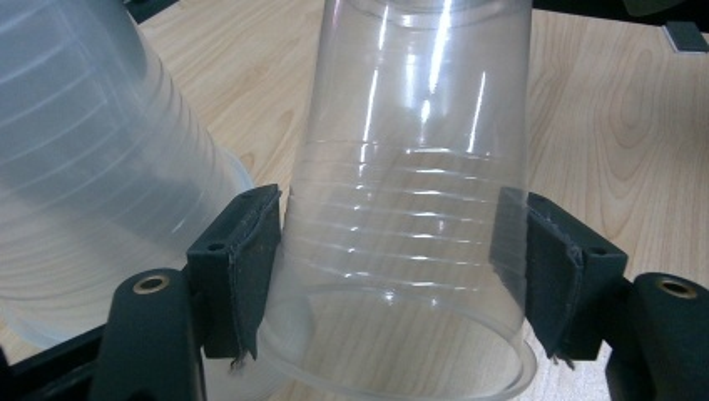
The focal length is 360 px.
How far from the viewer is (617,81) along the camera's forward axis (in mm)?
271

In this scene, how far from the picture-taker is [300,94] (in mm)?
292

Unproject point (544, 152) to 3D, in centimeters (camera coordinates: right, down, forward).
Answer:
(12.2, -3.1, 23.2)

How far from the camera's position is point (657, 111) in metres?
0.25

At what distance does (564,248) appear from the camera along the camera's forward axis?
0.07m

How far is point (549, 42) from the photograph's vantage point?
0.31 metres

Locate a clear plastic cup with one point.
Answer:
[410, 151]

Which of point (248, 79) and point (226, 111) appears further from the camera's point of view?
point (248, 79)

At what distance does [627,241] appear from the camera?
0.619 feet

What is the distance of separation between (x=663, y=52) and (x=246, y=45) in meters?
0.36

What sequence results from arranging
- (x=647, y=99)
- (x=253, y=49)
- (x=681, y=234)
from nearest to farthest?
1. (x=681, y=234)
2. (x=647, y=99)
3. (x=253, y=49)

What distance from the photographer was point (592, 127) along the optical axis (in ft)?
0.80

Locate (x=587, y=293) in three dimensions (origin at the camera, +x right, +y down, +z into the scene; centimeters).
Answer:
(4.3, 1.7, 6.7)

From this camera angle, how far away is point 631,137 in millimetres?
234

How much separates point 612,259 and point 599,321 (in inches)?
0.52

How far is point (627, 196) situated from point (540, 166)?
0.159ft

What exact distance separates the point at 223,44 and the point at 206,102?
0.314ft

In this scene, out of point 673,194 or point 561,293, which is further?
point 673,194
